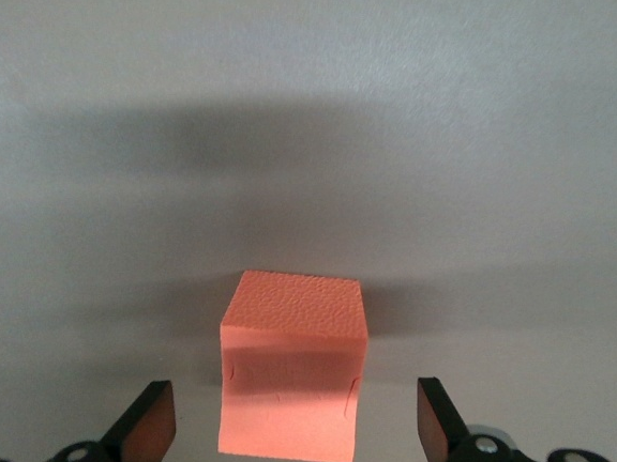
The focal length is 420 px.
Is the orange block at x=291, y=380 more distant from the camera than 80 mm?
yes
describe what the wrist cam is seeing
An orange-red block with a textured top sits on a plain grey surface. Two black gripper fingers with reddish inner pads show at the bottom, one on either side of it. Soft shadows fall across the surface behind and beside the block.
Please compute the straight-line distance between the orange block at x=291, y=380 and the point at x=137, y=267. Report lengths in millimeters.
The orange block at x=291, y=380 and the point at x=137, y=267 sit about 100 mm from each other.
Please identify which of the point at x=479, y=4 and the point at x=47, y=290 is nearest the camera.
Between the point at x=479, y=4 and the point at x=47, y=290, the lens is nearest to the point at x=479, y=4.
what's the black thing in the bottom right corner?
a gripper finger
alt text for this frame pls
Orange block between two gripper fingers
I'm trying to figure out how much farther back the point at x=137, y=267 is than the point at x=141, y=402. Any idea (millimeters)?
The difference in camera distance, the point at x=137, y=267 minus the point at x=141, y=402, is 78 mm.
